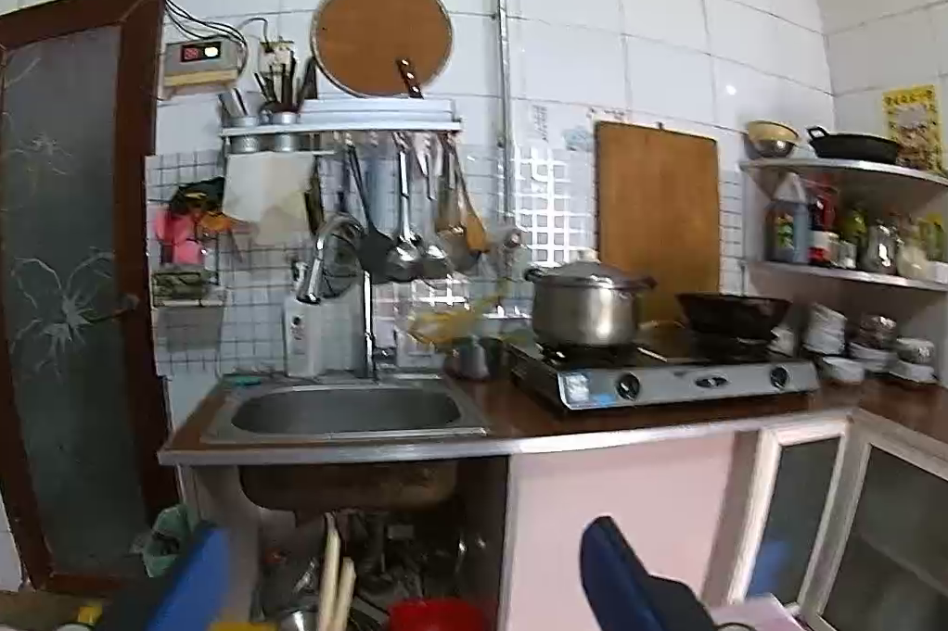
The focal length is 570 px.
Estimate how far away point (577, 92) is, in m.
1.42
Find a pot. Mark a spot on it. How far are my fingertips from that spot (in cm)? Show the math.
Where the fingertips would meet: at (405, 527), depth ~ 12.9 cm
Pot: at (582, 303), depth ~ 112.4 cm
Forward = object depth - fingertip depth = 112.4 - 12.9 = 99.5 cm
Right of the fingertips ~ 36.8 cm
Down from the fingertips ~ -17.3 cm
Total distance = sqrt(forward**2 + right**2 + down**2) = sqrt(99.5**2 + 36.8**2 + (-17.3)**2) = 107.5 cm
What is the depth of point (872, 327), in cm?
135.9
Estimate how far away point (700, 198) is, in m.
1.50
